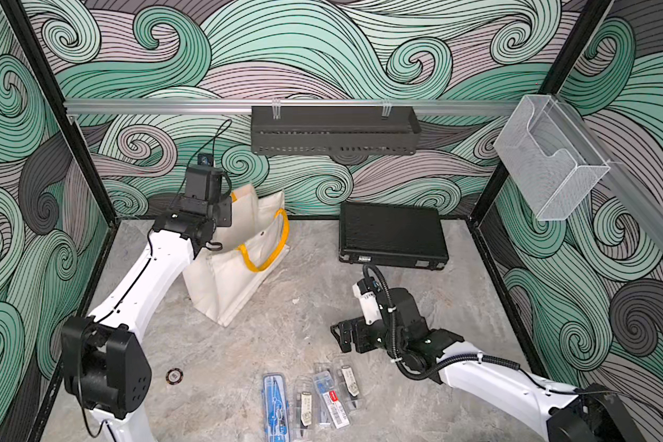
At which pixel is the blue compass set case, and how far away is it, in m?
(276, 400), 0.851 m
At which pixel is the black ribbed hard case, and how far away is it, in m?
(363, 226), 1.143 m
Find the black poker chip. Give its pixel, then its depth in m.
(175, 376), 0.901 m
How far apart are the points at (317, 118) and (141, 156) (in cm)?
51.3
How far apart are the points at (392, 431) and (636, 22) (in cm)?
93.7
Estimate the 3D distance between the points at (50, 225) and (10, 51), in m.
0.389
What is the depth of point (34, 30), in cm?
84.8
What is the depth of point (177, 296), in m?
1.051
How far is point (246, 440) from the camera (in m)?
0.812
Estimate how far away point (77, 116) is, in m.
0.999
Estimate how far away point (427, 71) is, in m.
0.921
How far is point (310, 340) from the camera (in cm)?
96.2
